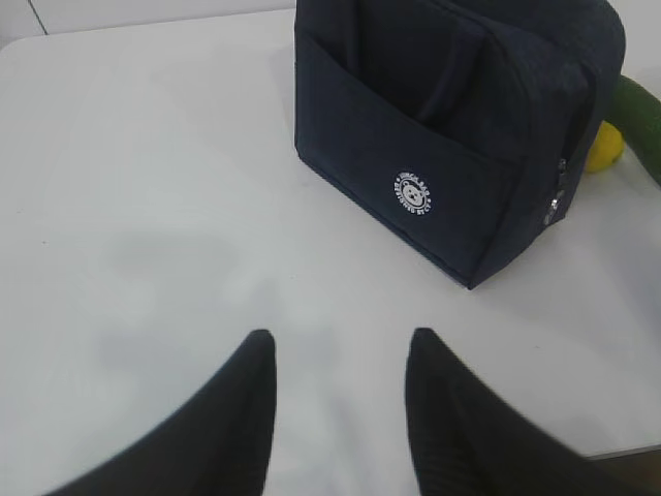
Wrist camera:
Point to the small round white logo. Don't guess: give "None" if it isn't shown. Answer: (413, 194)
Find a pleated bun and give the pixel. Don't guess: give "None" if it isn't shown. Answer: None
